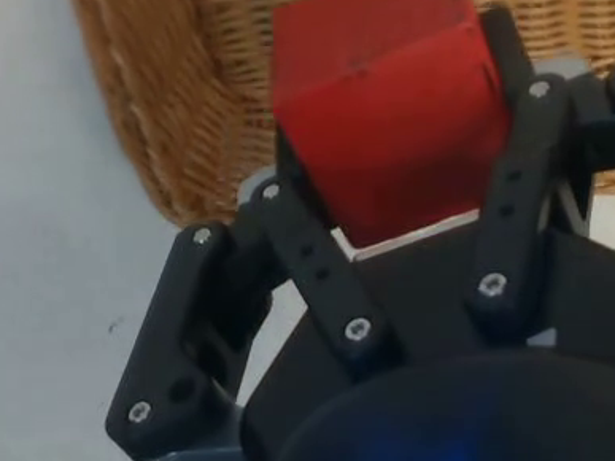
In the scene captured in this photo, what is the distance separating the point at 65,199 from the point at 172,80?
111mm

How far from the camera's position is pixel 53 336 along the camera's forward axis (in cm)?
51.6

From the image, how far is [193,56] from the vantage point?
384mm

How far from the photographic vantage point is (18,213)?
0.460m

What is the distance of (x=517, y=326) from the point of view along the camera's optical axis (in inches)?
5.27

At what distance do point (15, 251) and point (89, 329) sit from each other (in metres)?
0.064

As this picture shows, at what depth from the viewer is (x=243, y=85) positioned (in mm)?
403

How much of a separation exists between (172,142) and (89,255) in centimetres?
12.7

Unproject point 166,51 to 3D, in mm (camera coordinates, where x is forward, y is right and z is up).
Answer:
(363, -53, 67)

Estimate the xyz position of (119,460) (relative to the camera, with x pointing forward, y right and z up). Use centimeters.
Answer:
(58.9, -11.4, -14.0)

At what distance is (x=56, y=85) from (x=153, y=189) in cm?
7.6

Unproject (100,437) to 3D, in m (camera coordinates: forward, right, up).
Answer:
(0.575, -0.123, -0.124)

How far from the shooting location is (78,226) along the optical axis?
466mm

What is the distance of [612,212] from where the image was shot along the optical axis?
1.549ft

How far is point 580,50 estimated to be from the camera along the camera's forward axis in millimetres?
401

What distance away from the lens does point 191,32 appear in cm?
38.0

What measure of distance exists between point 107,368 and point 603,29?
31.2 cm

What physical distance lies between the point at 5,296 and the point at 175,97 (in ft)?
0.590
